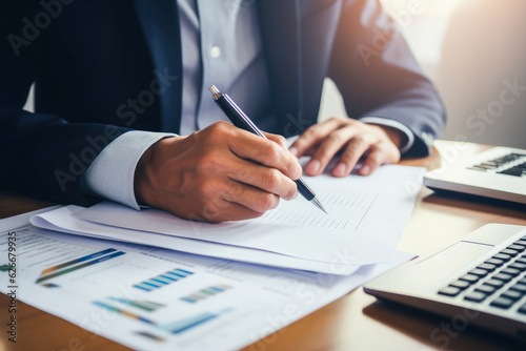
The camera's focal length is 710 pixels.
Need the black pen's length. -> 13.8 cm, roughly.
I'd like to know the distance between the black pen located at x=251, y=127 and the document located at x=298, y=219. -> My estimate is 8.3 cm.
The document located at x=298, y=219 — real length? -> About 26.2 cm.
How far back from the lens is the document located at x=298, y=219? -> 56.9 cm, roughly.
